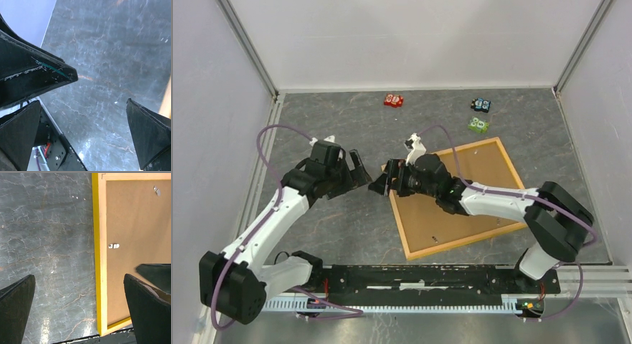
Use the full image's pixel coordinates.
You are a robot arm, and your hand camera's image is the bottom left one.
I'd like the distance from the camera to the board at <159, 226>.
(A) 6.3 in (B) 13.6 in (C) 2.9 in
(B)
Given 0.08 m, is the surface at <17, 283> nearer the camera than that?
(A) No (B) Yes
(A)
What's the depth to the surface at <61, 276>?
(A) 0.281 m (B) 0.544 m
(A)
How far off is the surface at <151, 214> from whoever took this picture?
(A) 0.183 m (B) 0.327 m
(B)
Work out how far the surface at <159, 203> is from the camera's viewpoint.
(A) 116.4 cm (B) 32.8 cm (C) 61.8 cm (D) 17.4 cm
(B)
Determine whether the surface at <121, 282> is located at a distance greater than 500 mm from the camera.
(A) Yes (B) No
(B)
